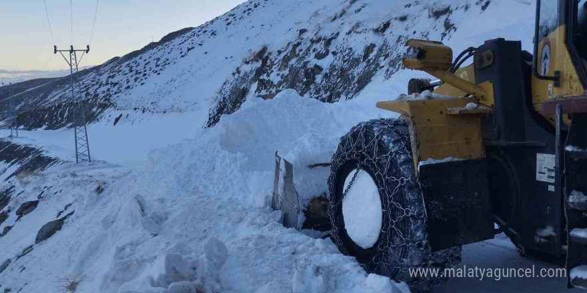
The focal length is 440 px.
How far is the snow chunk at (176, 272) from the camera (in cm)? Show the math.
Endpoints: (154, 275), (194, 274)
Actual span ≈ 32.1 cm
Span in the image = √((194 − 154)² + (275 − 274)²) = 40 px
Distance = focal length × actual span ÷ span in the image = 440 × 32.1 ÷ 40 = 353.1 cm
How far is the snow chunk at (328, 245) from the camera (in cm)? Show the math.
Endpoints: (314, 243), (339, 251)
Actual span ≈ 23.4 cm
Span in the image = √((339 − 314)² + (251 − 243)²) = 26 px
Distance = focal length × actual span ÷ span in the image = 440 × 23.4 ÷ 26 = 396.0 cm
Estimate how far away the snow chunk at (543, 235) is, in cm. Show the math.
Endpoints: (534, 235), (556, 235)
Actual span ≈ 14.4 cm
Span in the image = 556 − 534 = 22 px
Distance = focal length × actual span ÷ span in the image = 440 × 14.4 ÷ 22 = 288.0 cm
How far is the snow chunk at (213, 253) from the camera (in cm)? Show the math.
Endpoints: (205, 241), (225, 261)
Actual span ≈ 25.8 cm
Span in the image = √((225 − 205)² + (261 − 241)²) = 28 px
Distance = focal length × actual span ÷ span in the image = 440 × 25.8 ÷ 28 = 405.4 cm
